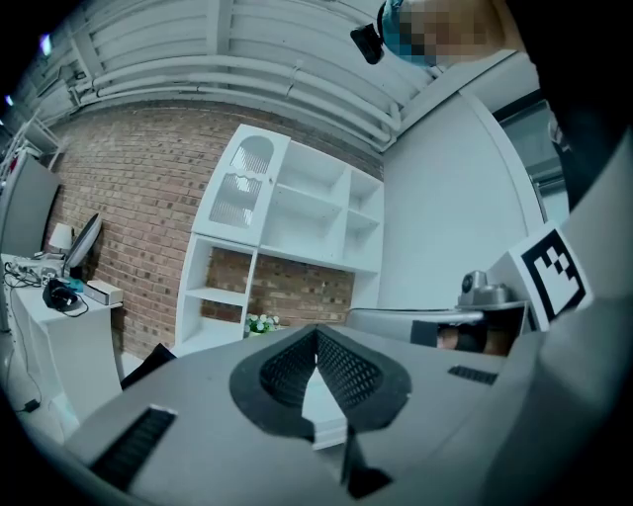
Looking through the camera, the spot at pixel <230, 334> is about 0.708 m away.
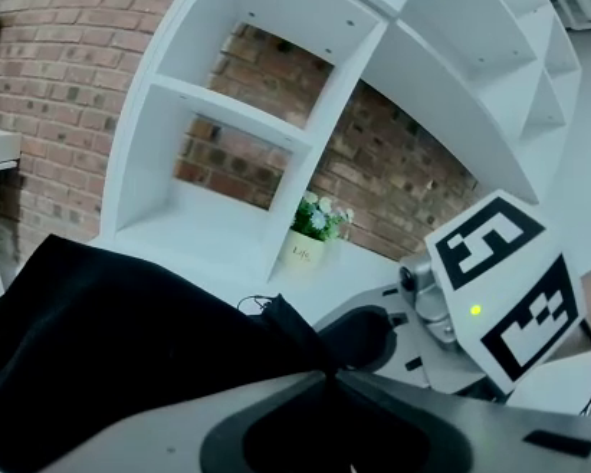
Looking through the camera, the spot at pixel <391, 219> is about 0.727 m away.
